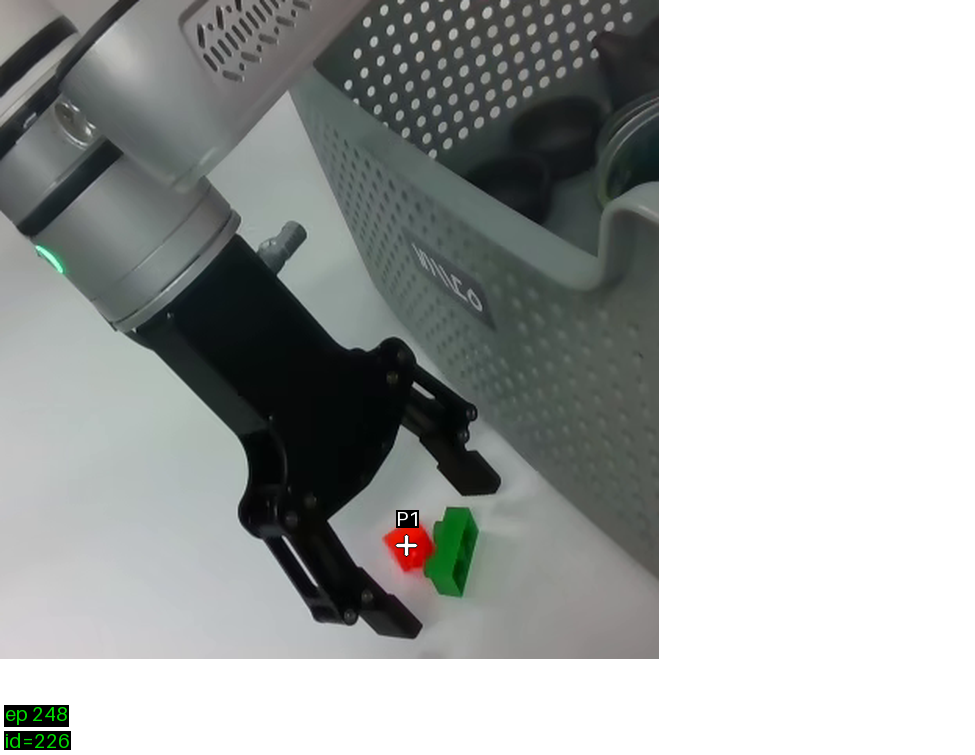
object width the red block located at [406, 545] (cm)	1.7
